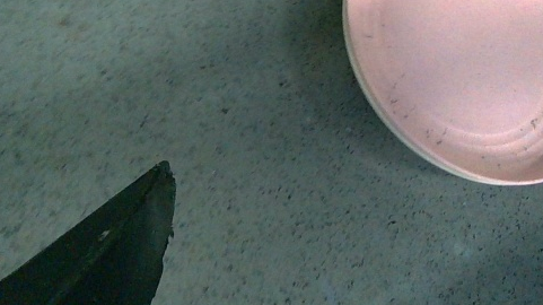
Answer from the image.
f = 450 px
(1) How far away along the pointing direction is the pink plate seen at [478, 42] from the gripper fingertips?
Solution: Looking down the gripper's axis, the fingertips are behind the pink plate seen at [478, 42] by 235mm.
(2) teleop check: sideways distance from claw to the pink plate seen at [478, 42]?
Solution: The lateral shift required before the jaws line up with the pink plate seen at [478, 42] is 113mm to the right.
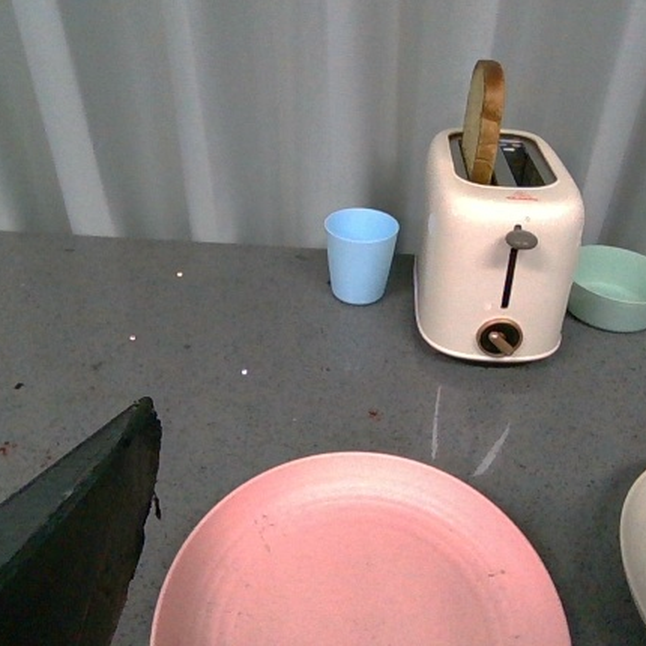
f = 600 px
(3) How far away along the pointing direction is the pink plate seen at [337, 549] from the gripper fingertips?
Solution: Looking down the gripper's axis, the fingertips are behind the pink plate seen at [337, 549] by 179mm.
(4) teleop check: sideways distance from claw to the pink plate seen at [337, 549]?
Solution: The lateral shift required before the jaws line up with the pink plate seen at [337, 549] is 18mm to the left.
